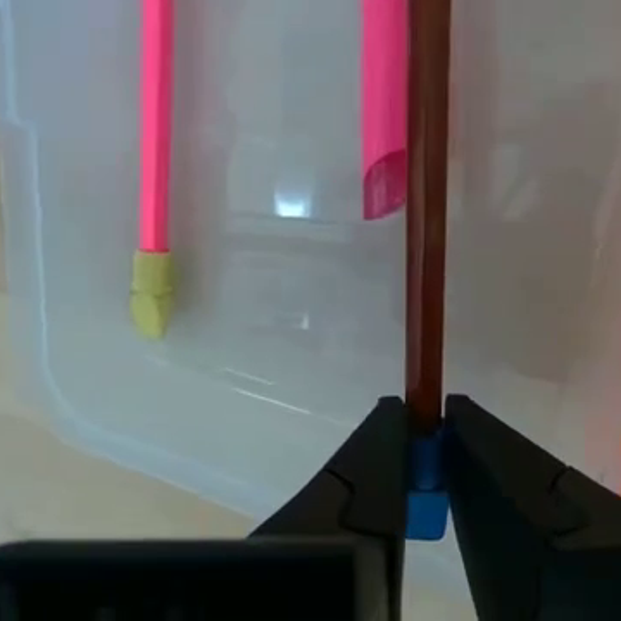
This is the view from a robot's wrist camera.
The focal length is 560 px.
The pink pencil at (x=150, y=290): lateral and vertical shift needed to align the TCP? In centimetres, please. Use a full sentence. The gripper is lined up with the pink pencil at (x=150, y=290) once it moves 6.8 cm left and 1.1 cm up.
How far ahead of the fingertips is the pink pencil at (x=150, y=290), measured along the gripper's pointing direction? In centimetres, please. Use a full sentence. In the pointing direction, the distance still to close between the jaws and the pink pencil at (x=150, y=290) is 4.6 cm.
